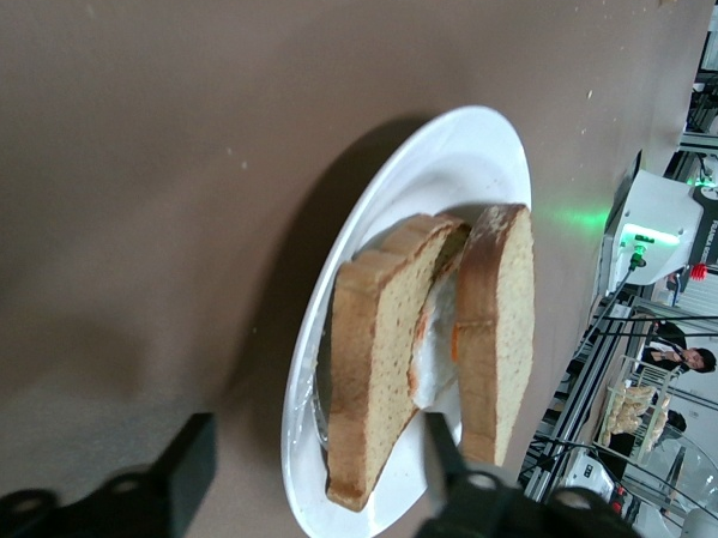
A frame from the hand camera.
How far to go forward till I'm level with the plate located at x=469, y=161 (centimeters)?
7.5

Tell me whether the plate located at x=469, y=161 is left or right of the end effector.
right

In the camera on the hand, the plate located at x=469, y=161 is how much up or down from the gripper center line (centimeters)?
up: 10.3

